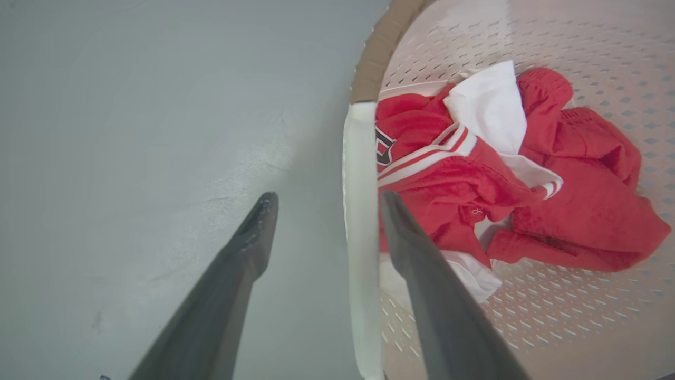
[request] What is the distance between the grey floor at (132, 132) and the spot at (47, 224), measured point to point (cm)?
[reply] approx. 14 cm
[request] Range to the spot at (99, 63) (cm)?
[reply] approx. 24 cm
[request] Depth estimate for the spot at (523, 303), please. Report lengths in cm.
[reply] approx. 23 cm
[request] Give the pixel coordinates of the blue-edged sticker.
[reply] can't see any blue-edged sticker
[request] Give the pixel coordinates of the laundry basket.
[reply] (528, 36)
